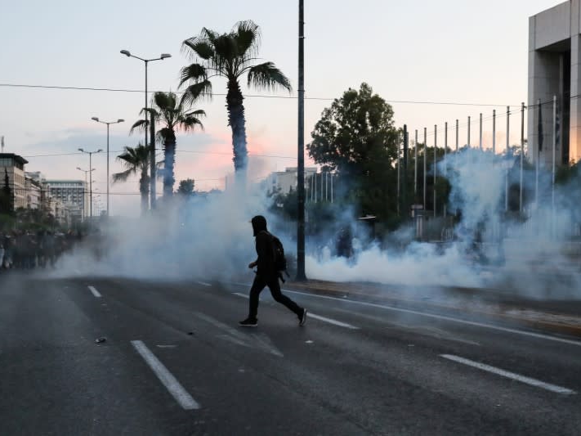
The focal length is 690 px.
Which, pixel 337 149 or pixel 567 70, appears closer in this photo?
pixel 567 70

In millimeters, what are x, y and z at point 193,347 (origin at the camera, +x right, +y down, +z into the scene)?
(-1271, 1688, 8996)

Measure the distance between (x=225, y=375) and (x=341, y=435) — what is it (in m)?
2.42

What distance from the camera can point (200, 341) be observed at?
949 centimetres

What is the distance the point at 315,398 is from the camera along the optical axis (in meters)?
6.16

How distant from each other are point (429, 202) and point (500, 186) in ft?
26.6

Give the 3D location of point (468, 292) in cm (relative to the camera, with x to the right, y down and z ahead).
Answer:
(456, 190, 1757)

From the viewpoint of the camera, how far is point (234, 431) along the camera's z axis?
203 inches

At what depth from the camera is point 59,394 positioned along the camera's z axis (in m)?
6.38

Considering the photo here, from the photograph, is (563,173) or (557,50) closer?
(563,173)

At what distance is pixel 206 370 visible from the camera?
7.44 meters

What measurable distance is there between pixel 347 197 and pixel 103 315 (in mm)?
33861

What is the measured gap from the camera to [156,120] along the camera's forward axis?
40.5m

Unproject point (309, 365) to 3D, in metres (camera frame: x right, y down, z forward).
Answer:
(0.21, 1.65, 7.72)

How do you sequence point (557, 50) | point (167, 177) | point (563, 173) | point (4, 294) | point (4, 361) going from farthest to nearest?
point (557, 50)
point (167, 177)
point (563, 173)
point (4, 294)
point (4, 361)

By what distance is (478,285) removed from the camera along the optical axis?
68.1 ft

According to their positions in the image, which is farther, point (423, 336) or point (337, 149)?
point (337, 149)

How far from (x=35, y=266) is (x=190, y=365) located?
26478mm

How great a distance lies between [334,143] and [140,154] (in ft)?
73.2

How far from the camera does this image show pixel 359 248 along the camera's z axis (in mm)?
27742

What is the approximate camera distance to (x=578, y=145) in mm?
46141

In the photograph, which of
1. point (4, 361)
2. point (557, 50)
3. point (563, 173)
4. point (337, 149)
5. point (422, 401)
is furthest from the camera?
point (337, 149)

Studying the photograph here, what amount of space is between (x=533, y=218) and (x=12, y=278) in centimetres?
2414
